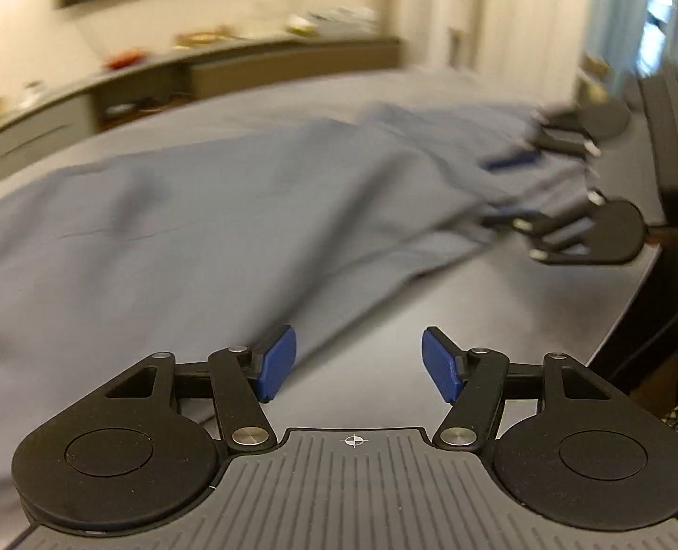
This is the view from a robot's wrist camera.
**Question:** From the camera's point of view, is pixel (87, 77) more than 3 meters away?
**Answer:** nope

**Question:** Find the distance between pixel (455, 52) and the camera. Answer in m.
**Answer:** 1.656 meters

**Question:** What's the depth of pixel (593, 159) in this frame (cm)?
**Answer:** 22.4 centimeters

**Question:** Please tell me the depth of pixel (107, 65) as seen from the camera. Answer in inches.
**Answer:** 48.7 inches

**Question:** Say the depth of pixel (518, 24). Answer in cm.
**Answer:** 150.4 centimeters

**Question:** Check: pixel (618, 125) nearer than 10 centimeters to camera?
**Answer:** nope

